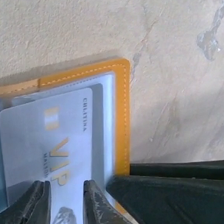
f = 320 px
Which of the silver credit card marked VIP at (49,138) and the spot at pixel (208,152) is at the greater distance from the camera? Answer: Farther: the spot at pixel (208,152)
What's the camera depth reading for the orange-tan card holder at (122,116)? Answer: It's about 189 mm away.
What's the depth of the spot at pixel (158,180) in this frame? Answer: Roughly 180 mm.
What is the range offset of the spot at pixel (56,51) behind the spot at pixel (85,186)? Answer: 23 mm, approximately.
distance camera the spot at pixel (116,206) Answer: Maybe 207 mm.
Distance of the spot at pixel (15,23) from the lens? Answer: It's 135 mm away.
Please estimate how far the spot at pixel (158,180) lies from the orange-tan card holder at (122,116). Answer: 42 mm
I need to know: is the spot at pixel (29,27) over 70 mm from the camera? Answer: Yes
